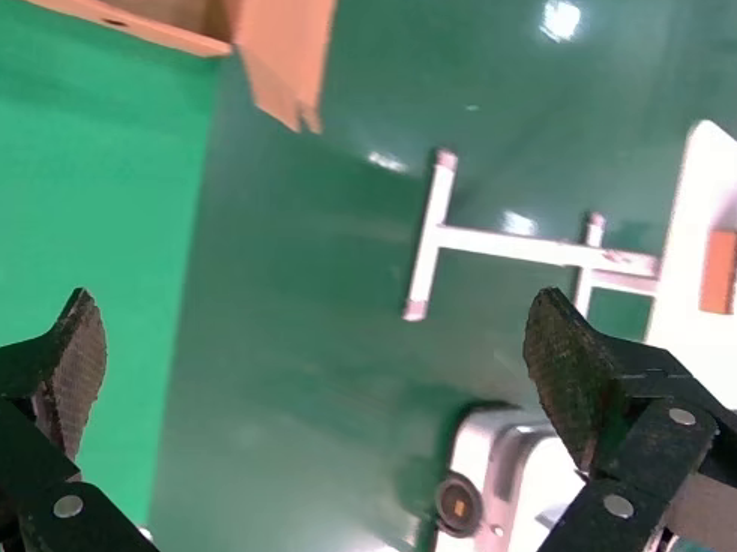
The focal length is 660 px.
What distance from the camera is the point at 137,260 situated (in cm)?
54.0

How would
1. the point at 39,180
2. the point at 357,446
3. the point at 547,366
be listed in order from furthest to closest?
the point at 357,446
the point at 39,180
the point at 547,366

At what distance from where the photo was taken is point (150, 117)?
1.733ft

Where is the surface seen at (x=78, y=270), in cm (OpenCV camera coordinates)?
(-23.4, -0.4, 50.3)

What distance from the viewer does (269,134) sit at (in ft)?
2.356

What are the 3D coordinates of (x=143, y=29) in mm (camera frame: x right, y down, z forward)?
(-176, -194, 491)

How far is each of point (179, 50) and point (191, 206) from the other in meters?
0.134

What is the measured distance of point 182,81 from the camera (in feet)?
1.785

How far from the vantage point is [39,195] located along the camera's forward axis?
469mm

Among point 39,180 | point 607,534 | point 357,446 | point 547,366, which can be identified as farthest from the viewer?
point 357,446

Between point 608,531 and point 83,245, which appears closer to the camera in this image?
point 608,531

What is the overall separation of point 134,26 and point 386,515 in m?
0.761

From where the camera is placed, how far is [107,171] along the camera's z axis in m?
0.506

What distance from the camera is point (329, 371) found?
84.4 centimetres

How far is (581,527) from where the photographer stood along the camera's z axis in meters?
0.083

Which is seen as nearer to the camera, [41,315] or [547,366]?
[547,366]

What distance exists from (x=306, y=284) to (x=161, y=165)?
0.950 feet

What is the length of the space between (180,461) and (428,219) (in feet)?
1.566

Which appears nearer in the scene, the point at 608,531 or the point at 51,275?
the point at 608,531

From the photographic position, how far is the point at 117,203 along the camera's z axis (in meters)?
0.518

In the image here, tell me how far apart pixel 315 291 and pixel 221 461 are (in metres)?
0.229

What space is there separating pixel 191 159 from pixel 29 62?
158 mm

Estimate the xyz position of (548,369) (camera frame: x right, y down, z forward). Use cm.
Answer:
(3.8, 2.0, 14.7)
